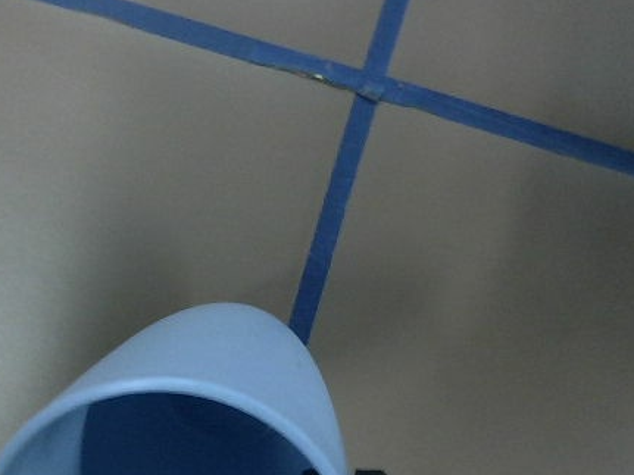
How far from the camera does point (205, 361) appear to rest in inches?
6.25

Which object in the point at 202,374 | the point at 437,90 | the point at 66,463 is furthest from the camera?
the point at 437,90

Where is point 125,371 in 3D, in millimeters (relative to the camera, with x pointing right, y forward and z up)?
(-42, 149, -29)

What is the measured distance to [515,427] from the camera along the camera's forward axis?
0.299m

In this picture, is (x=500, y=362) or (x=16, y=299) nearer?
(x=16, y=299)

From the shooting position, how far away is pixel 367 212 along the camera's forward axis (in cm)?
28.7

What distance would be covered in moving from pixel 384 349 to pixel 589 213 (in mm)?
106

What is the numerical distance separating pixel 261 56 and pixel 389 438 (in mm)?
168

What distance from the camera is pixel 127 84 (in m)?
0.272

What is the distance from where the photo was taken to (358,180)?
0.286m

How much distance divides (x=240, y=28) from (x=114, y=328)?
0.429ft

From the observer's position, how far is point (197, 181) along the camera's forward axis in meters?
0.277

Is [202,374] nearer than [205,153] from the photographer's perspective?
Yes

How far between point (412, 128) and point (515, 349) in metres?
0.105

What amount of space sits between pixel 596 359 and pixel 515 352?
3.8 centimetres

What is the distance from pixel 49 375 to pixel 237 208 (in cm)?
10.1

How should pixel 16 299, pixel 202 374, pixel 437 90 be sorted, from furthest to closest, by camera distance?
1. pixel 437 90
2. pixel 16 299
3. pixel 202 374

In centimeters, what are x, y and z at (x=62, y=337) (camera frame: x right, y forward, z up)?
(-10.2, 27.2, -4.0)

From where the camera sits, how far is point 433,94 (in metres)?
0.289

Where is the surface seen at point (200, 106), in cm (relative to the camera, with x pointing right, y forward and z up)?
(-4.7, 27.6, 5.2)

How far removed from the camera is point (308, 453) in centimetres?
14.1

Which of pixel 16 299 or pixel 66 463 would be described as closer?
pixel 66 463

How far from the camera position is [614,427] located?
0.306 metres
